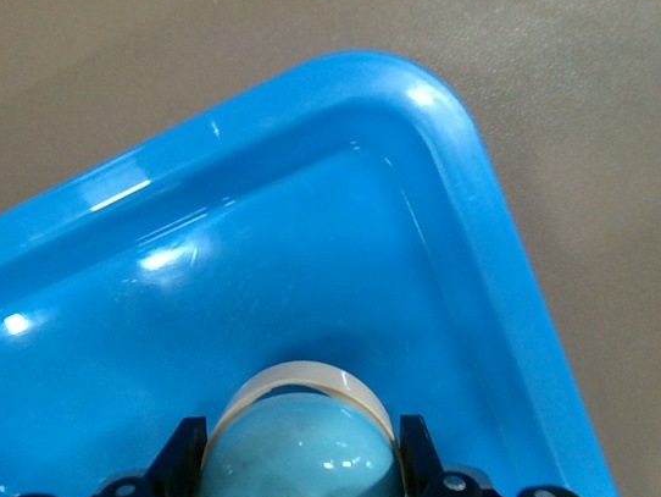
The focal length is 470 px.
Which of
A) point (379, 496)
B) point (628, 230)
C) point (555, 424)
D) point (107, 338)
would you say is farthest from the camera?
point (107, 338)

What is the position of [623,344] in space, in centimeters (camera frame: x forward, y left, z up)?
(16.3, -10.3, -3.4)

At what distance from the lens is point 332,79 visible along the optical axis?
0.131 m

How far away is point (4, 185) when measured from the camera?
17.9 cm

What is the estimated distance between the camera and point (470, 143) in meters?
0.131

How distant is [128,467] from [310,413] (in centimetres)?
10.9

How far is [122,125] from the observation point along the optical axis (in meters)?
0.171

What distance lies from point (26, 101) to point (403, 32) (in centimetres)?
13.8

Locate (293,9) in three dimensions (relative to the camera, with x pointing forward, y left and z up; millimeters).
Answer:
(160, 12, 80)

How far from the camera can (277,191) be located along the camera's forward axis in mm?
165

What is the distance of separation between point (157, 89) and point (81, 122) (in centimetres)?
3.2

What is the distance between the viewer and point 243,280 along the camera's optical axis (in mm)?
171

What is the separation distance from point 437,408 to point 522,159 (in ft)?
0.303

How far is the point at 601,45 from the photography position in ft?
0.497

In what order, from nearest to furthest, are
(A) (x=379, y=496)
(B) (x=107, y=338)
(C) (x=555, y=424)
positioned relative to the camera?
(A) (x=379, y=496)
(C) (x=555, y=424)
(B) (x=107, y=338)

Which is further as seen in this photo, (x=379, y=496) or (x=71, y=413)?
(x=71, y=413)

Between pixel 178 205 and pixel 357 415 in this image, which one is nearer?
pixel 357 415

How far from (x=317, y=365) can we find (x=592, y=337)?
0.098 meters

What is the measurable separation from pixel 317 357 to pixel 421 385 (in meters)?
0.039

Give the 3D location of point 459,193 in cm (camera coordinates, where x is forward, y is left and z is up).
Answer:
(13.3, -3.6, 1.5)

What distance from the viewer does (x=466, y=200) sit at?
13.3cm

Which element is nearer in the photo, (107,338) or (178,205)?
(178,205)

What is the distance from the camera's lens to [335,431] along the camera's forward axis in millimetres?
119
